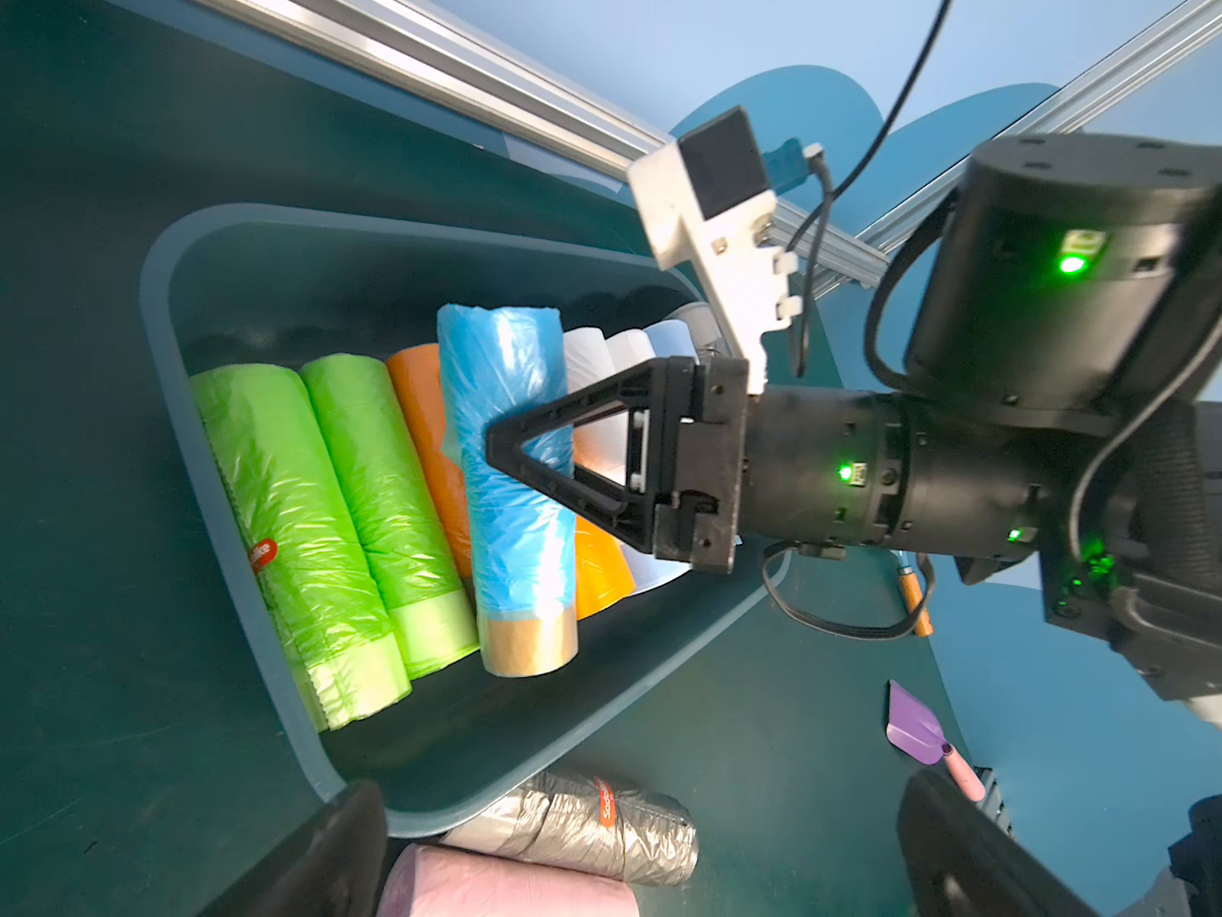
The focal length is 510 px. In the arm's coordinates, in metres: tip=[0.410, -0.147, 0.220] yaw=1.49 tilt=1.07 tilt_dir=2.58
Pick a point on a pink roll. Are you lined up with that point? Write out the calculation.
Pink roll: at (441, 883)
Where the gripper would land if lowered straight down: (357, 762)
Gap right in the picture ≈ 0.036 m
Gap up in the picture ≈ -0.044 m
Picture right, in the arm's axes = (cos(yaw), sin(yaw)) = (cos(1.49), sin(1.49)) = (0.081, 0.997)
Picture up, in the arm's axes = (-sin(yaw), cos(yaw)) = (-0.997, 0.081)
Move = gap right · picture right + gap up · picture up = 0.036 · (0.081, 0.997) + (-0.044) · (-0.997, 0.081) = (0.047, 0.032) m
New position = tip + move = (0.410, -0.147) + (0.047, 0.032) = (0.457, -0.115) m
Distance to move = √(0.047² + 0.032²) = 0.057 m
Lined up (within 0.02 m)? 0.057 ≥ 0.02, so no
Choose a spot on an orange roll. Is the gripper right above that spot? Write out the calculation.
Orange roll: at (411, 364)
Where the gripper would land if lowered straight down: (357, 762)
Gap right in the picture ≈ -0.018 m (as if seen from straight overhead; perspective puts the point's pixel right of the landing spot)
Gap up in the picture ≈ 0.174 m
Picture right, in the arm's axes = (cos(yaw), sin(yaw)) = (cos(1.49), sin(1.49)) = (0.081, 0.997)
Picture up, in the arm's axes = (-sin(yaw), cos(yaw)) = (-0.997, 0.081)
Move = gap right · picture right + gap up · picture up = -0.018 · (0.081, 0.997) + 0.174 · (-0.997, 0.081) = (-0.175, -0.004) m
New position = tip + move = (0.410, -0.147) + (-0.175, -0.004) = (0.235, -0.151) m
Distance to move = √((-0.175)² + (-0.004)²) = 0.175 m
Lined up (within 0.02 m)? 0.175 ≥ 0.02, so no
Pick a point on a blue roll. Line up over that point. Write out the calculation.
Blue roll: at (502, 361)
Where the gripper would land if lowered straight down: (357, 762)
Gap right in the picture ≈ -0.007 m (as if seen from straight overhead; perspective puts the point's pixel right of the landing spot)
Gap up in the picture ≈ 0.127 m
Picture right, in the arm's axes = (cos(yaw), sin(yaw)) = (cos(1.49), sin(1.49)) = (0.081, 0.997)
Picture up, in the arm's axes = (-sin(yaw), cos(yaw)) = (-0.997, 0.081)
Move = gap right · picture right + gap up · picture up = -0.007 · (0.081, 0.997) + 0.127 · (-0.997, 0.081) = (-0.127, 0.003) m
New position = tip + move = (0.410, -0.147) + (-0.127, 0.003) = (0.283, -0.144) m
Distance to move = √((-0.127)² + 0.003²) = 0.127 m
Lined up to begin with (within 0.02 m)? 0.127 ≥ 0.02, so no
